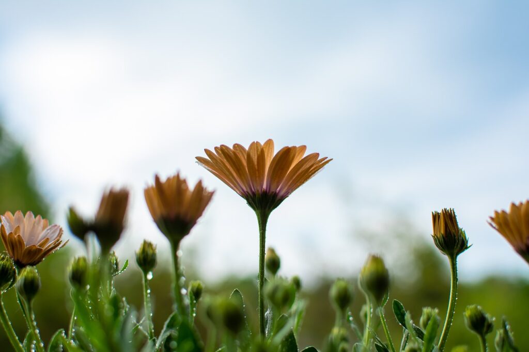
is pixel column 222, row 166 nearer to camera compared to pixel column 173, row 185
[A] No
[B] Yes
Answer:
[A]
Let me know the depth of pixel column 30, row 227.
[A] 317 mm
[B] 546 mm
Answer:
[A]
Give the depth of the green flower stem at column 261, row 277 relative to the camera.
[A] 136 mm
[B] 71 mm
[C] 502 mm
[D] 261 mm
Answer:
[D]
